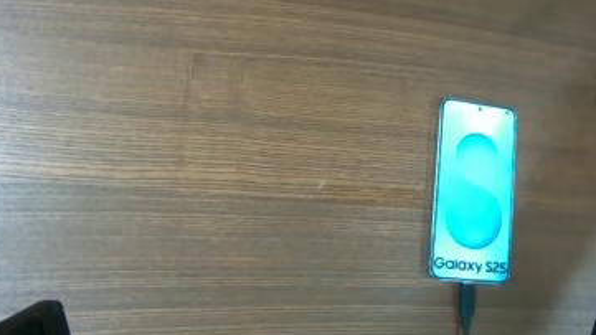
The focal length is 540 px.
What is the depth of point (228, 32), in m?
0.410
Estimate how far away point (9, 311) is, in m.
0.344
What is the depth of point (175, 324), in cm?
37.0
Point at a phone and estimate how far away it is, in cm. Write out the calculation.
Pixel: (471, 246)
Endpoints: (469, 281), (478, 103)
Apparent size = √((478 − 469)² + (281 − 103)²) = 178 px
Physical size ≈ 14.5 cm
Depth = focal length × physical size / apparent size = 540 × 14.5 / 178 = 44.0 cm
